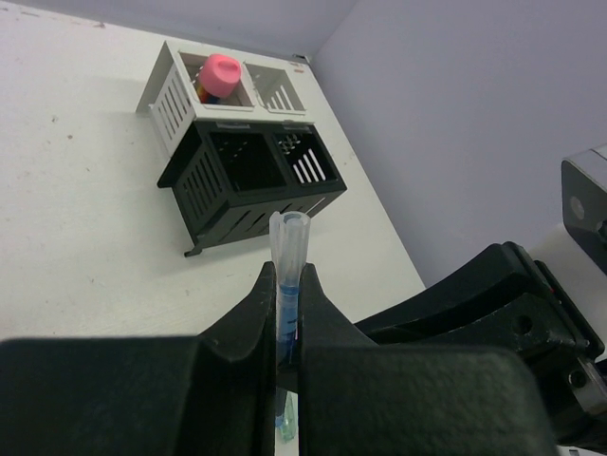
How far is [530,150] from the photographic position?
0.618 metres

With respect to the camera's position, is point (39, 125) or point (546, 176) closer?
point (39, 125)

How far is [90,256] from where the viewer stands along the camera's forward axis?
0.392m

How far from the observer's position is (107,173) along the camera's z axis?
446 mm

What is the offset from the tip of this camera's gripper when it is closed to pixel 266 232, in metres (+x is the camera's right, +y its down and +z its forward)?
(-0.054, -0.022, 0.383)

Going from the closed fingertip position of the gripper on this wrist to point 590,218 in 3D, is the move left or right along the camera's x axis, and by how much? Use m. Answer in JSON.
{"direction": "right", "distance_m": 0.114}

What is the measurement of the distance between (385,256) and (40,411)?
0.692 m

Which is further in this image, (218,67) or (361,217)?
(361,217)

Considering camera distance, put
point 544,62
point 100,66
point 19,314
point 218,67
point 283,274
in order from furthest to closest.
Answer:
point 544,62, point 100,66, point 218,67, point 19,314, point 283,274

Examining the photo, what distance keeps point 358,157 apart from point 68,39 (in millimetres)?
578

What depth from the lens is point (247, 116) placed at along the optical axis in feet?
1.463

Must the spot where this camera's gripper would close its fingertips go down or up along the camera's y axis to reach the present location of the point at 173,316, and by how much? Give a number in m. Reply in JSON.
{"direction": "down", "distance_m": 0.072}

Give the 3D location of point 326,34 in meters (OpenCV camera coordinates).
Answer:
(0.040, -0.455, 0.854)

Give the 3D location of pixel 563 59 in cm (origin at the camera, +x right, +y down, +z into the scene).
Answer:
(39.7, -26.7, 57.0)

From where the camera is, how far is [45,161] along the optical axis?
409 mm

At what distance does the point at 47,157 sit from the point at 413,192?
2.066 ft

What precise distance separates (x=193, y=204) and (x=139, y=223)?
6.8 centimetres

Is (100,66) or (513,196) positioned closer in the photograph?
(100,66)

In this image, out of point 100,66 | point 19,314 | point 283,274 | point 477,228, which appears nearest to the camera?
point 283,274

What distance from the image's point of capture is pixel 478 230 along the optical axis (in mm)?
691

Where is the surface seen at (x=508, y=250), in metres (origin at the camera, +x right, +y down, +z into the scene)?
(0.090, 0.009, 0.166)

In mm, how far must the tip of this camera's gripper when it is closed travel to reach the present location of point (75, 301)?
316

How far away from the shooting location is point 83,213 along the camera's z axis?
0.408 metres

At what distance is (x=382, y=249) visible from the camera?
0.709 m

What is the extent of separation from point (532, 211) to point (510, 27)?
1.021ft

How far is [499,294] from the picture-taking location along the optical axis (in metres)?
0.159

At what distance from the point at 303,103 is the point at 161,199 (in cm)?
23.6
